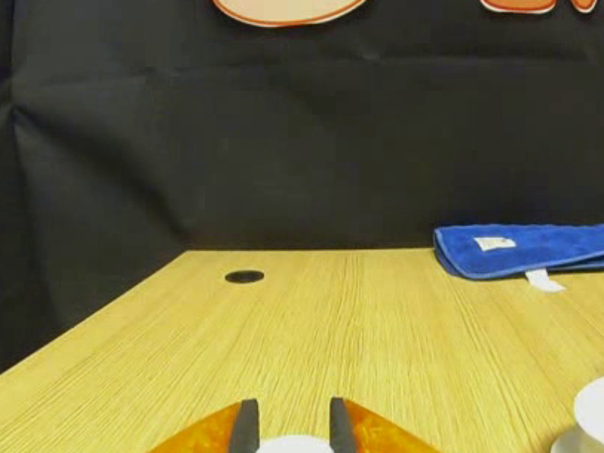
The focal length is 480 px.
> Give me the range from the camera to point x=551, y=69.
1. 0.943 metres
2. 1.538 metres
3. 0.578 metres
3
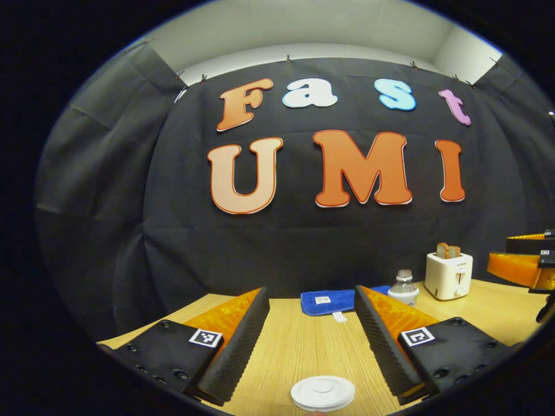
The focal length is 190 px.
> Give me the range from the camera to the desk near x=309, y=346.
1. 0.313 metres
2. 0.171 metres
1
